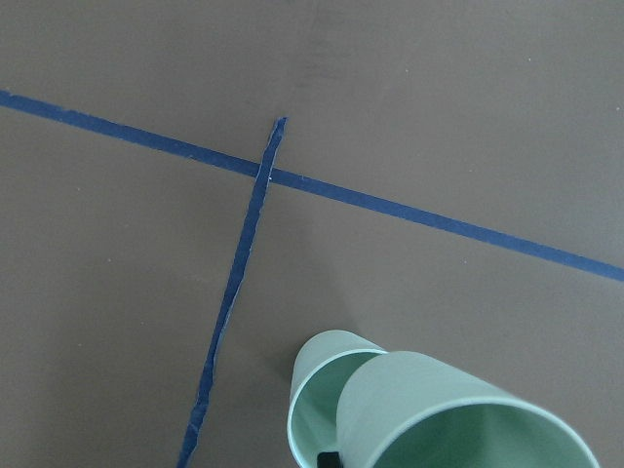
How long would a straight line from point <293, 21> to point <312, 217> be (cm)? Reply in plain English.
Somewhere around 13.1 cm.
Camera distance of point <117, 50> (cm)? Reply in plain English.
Around 28.9 cm.
At what distance from the camera does point <561, 38> appear (cm)? Reply in plain English.
32.1 cm, roughly.
Length of the straight line joining point <117, 50> and point <311, 326> (cm)? Reply in plain English.
Estimated: 22.1 cm.
Depth estimate for point <293, 21>, please. I need it in cm. Reply in plain English.
About 30.0 cm.
